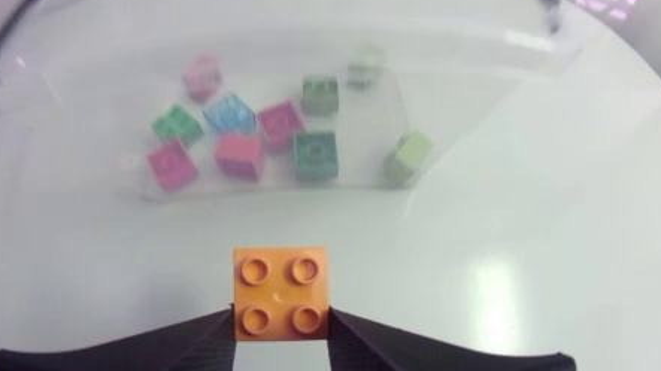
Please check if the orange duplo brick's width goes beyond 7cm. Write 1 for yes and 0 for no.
0

